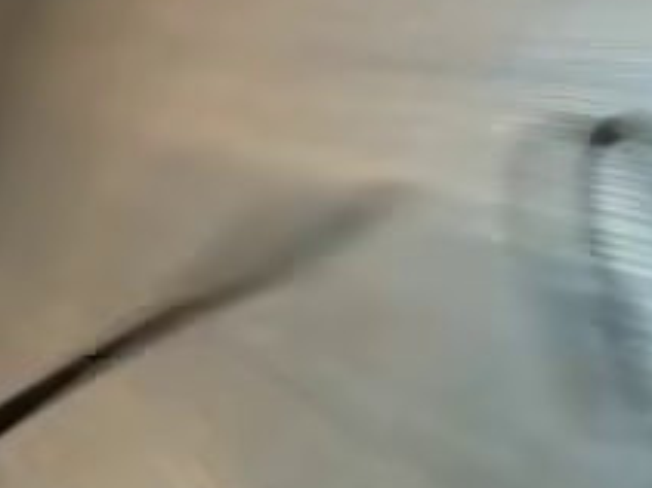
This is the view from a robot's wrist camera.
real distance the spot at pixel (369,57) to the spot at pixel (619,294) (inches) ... 7.3
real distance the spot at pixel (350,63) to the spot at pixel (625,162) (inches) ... 6.8
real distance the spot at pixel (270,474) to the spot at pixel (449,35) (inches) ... 6.9
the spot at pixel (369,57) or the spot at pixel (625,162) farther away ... spot at pixel (369,57)
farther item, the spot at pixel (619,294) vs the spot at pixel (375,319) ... spot at pixel (375,319)
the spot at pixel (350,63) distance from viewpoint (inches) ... 16.7
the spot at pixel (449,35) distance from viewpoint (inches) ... 14.6
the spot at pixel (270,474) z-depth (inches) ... 14.8
